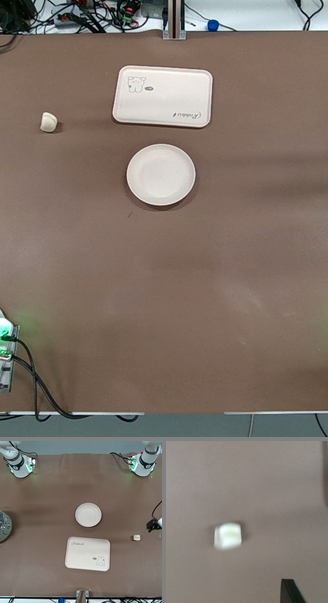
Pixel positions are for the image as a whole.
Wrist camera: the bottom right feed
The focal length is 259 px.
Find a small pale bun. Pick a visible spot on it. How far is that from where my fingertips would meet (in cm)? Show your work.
Where the fingertips would meet: pixel (204, 594), depth ≈ 16.4 cm
Small pale bun: pixel (228, 536), depth ≈ 48.0 cm
Ahead = object depth - fingertip depth = 48.0 - 16.4 = 31.6 cm
Right of the fingertips ≈ 2.4 cm
Down from the fingertips ≈ 1.1 cm
Straight-line distance = sqrt(ahead^2 + right^2 + down^2) = sqrt(31.6^2 + 2.4^2 + 1.1^2) = 31.7 cm
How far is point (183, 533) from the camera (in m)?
0.500
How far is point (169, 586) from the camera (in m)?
0.508
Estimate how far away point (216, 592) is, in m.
0.504
